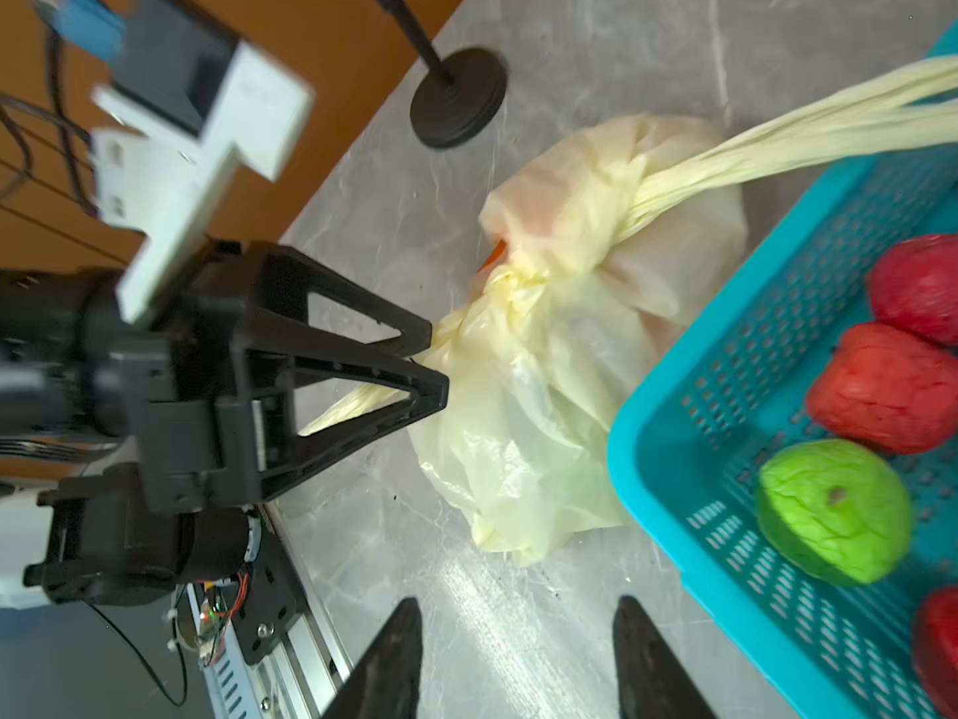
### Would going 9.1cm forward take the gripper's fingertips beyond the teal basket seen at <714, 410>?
nope

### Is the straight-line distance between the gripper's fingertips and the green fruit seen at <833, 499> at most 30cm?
yep

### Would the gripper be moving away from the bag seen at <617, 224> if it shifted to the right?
nope

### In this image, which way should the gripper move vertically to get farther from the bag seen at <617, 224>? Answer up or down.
down

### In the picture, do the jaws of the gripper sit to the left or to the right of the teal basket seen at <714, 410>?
left

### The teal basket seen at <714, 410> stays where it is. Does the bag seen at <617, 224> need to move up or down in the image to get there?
down

